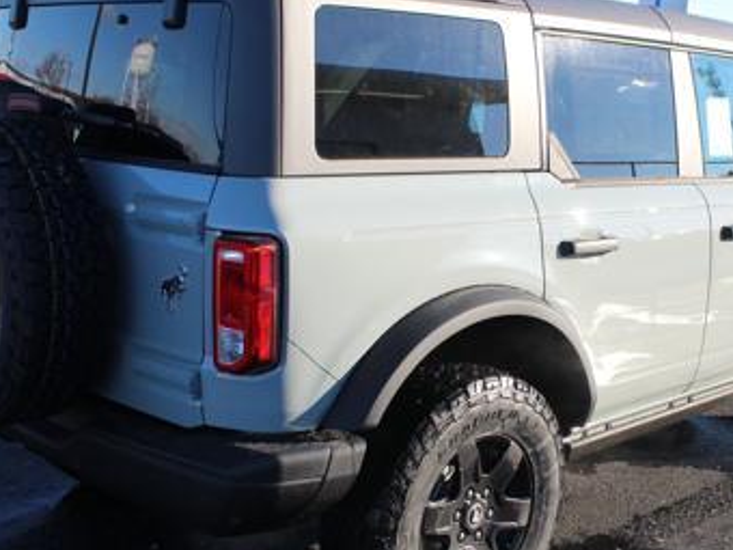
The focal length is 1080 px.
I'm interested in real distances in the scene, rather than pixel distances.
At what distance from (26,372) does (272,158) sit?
0.90 meters

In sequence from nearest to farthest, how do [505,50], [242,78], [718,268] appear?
[242,78] < [505,50] < [718,268]

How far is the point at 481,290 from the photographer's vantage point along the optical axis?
324 centimetres

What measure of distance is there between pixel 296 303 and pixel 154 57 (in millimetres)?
896

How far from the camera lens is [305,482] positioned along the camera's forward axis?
9.42 ft

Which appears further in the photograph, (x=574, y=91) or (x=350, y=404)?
(x=574, y=91)

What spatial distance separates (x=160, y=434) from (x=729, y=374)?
2.49 meters

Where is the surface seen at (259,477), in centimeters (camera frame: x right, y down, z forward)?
(-27, 52, 283)

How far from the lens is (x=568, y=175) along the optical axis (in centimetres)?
360

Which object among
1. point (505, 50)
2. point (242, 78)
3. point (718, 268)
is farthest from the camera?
point (718, 268)

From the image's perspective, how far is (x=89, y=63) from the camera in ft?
11.5

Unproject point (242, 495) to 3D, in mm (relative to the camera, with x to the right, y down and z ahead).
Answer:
(-316, 566, 2821)

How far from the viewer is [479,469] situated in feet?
11.0

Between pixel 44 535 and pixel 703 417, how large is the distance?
138 inches

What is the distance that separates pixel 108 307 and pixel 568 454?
164cm

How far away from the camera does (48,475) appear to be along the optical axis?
4.70 meters

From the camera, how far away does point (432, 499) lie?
10.7 feet

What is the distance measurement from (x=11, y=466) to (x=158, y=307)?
2.07 metres

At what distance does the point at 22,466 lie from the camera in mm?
4785

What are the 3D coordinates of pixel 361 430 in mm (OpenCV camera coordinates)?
(-14, 427, 2989)

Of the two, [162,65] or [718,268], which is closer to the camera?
[162,65]

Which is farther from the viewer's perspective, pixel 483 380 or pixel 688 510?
pixel 688 510

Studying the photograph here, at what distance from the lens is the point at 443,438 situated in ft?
10.3
